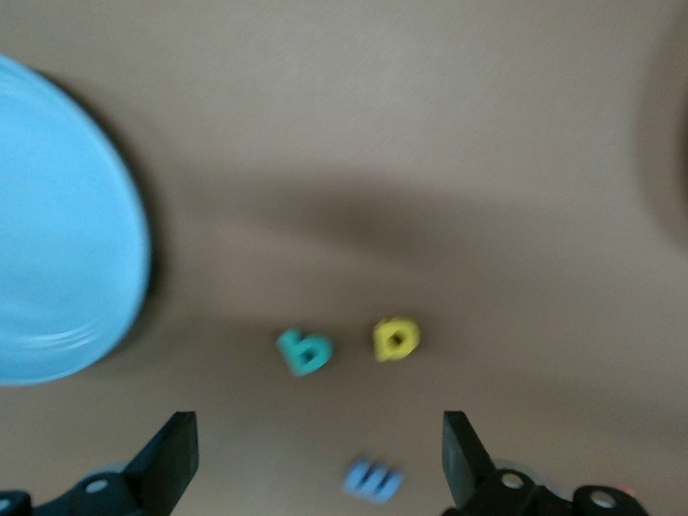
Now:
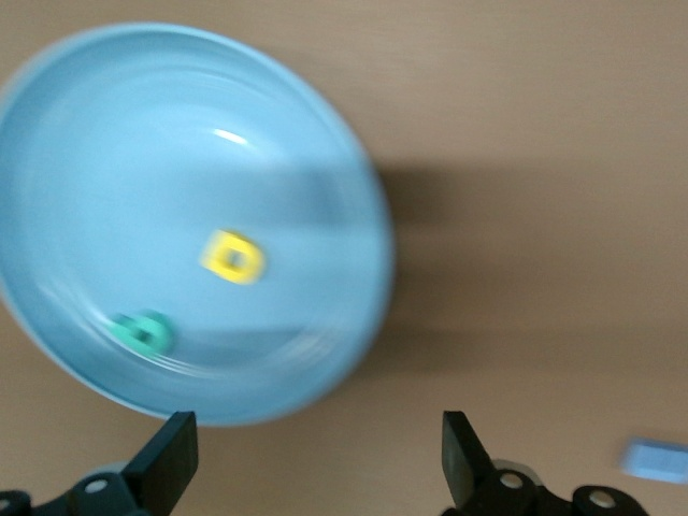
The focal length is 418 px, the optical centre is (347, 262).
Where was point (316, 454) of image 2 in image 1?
[95, 426]
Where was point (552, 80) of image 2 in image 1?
[305, 168]
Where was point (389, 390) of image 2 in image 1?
[162, 383]
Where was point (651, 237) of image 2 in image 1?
[373, 302]
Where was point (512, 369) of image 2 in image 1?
[262, 384]
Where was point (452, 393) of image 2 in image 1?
[212, 395]
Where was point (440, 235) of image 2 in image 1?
[212, 266]
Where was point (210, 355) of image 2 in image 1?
[5, 324]
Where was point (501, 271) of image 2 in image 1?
[258, 304]
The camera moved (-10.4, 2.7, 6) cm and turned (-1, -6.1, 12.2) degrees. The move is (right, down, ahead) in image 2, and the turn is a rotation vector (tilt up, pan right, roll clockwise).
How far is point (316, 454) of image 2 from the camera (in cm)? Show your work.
In image 1: (95, 426)
Lens distortion: small
With the camera's turn undone = (95, 426) rotated by (1, 6.1, -12.2) degrees = (190, 452)
Parallax in x = 190 − 316 = -126 px
Pixels from centre = 190 − 347 = -157 px
Depth = (focal length × move right − pixels from centre × move ahead) / parallax = (418 × (-10.4) − (-157) × 6) / (-126) = (-4347.2 − (-942)) / (-126) = -3405.2 / (-126) = 27.0 cm
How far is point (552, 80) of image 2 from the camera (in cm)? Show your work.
In image 1: (305, 168)
Lens distortion: small
With the camera's turn undone = (305, 168) rotated by (1, 6.1, -12.2) degrees = (330, 167)
Parallax in x = 330 − 552 = -222 px
Pixels from centre = 330 − 347 = -17 px
Depth = (focal length × move right − pixels from centre × move ahead) / parallax = (418 × (-10.4) − (-17) × 6) / (-222) = (-4347.2 − (-102)) / (-222) = -4245.2 / (-222) = 19.1 cm
